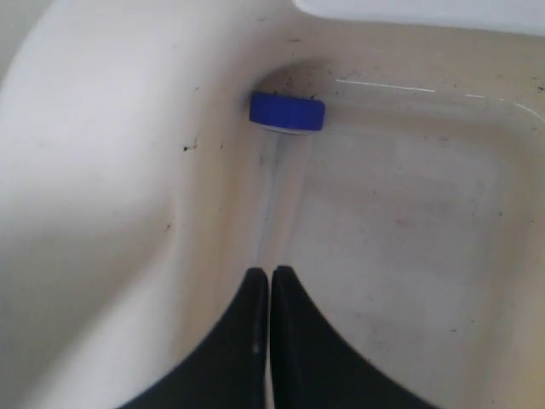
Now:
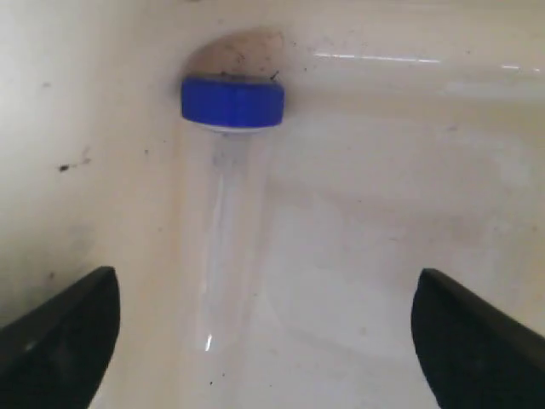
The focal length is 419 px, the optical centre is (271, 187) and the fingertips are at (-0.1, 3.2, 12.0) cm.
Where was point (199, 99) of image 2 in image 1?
[266, 107]
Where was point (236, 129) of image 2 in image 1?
[290, 130]
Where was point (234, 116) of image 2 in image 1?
[290, 120]
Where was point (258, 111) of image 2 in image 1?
[307, 118]
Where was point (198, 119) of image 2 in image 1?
[263, 122]
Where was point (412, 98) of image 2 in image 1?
[413, 116]
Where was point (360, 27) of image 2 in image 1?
[381, 63]
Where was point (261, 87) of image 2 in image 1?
[309, 102]
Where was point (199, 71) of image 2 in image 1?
[260, 90]
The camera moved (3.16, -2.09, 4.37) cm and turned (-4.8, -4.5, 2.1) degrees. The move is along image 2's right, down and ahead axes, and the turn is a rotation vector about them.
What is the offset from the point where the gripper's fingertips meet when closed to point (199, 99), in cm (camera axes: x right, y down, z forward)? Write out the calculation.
In image 1: (266, 107)
Lens distortion: small
Corrected for the turn = (266, 107) rotated by (4.8, 4.5, -2.1) degrees = (296, 69)
Parallax in x = 296 - 199 = 97 px
Pixels from centre = 296 - 271 = 25 px
Depth = (focal length × move right - pixels from centre × move ahead) / parallax = (419 × 3.16 - 25 × 4.37) / 97 = (1324.04 - 109.25) / 97 = 1214.79 / 97 = 12.5 cm
Right of the camera = (x - centre x) × depth / focal length = (199 - 271) × 12.5 / 419 = -2.1 cm
Down from the camera = (y - centre y) × depth / focal length = (99 - 187) × 12.5 / 419 = -2.6 cm
Offset = (right, down, depth) - fingertips = (-2.1, -2.6, 12.5) - (-0.1, 3.2, 12.0) = (-2.0, -5.8, 0.5) cm
Between the fingers? no
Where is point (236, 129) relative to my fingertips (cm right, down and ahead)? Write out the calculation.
In image 1: (290, 130)
Lens distortion: small
Corrected for the turn = (290, 130) rotated by (4.8, 4.5, -2.1) degrees = (321, 92)
Parallax in x = 321 - 236 = 85 px
Pixels from centre = 321 - 271 = 50 px
Depth = (focal length × move right - pixels from centre × move ahead) / parallax = (419 × 3.16 - 50 × 4.37) / 85 = (1324.04 - 218.5) / 85 = 1105.54 / 85 = 13.0 cm
Right of the camera = (x - centre x) × depth / focal length = (236 - 271) × 13.0 / 419 = -1.1 cm
Down from the camera = (y - centre y) × depth / focal length = (129 - 187) × 13.0 / 419 = -1.8 cm
Offset = (right, down, depth) - fingertips = (-1.1, -1.8, 13.0) - (-0.1, 3.2, 12.0) = (-1.0, -5.0, 1.0) cm
Between the fingers? no
